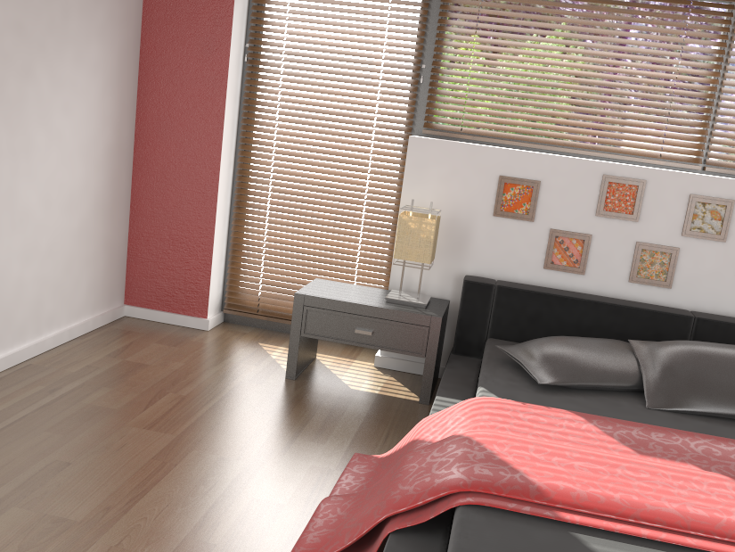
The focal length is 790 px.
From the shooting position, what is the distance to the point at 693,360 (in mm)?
3123

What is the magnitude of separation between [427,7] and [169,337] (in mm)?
2171

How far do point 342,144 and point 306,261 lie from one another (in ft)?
2.22

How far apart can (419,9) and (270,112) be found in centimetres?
96

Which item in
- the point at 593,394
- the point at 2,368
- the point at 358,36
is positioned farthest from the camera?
the point at 358,36

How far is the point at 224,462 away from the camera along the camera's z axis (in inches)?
111

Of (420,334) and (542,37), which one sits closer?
(420,334)

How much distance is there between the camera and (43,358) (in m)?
3.63

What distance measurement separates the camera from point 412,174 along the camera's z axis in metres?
3.94

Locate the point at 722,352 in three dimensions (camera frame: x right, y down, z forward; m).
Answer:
(1.42, 0.31, 3.16)

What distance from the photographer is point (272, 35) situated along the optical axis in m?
4.25

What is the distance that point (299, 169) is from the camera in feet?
14.2

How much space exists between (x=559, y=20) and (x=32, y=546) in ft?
10.7

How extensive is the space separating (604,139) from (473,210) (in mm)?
778

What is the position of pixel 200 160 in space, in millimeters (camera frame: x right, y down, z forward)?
(-892, -615, 4247)

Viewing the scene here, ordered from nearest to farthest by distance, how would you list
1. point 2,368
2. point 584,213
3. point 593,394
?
point 593,394
point 2,368
point 584,213

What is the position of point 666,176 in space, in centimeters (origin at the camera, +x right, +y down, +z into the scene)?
(141, -47, 372)

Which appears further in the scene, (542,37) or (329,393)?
(542,37)

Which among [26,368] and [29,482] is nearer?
[29,482]

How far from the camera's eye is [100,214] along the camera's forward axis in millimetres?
4069

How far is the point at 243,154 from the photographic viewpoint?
14.4 ft

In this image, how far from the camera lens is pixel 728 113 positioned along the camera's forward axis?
3873mm

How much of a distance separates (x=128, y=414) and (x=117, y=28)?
1970 millimetres
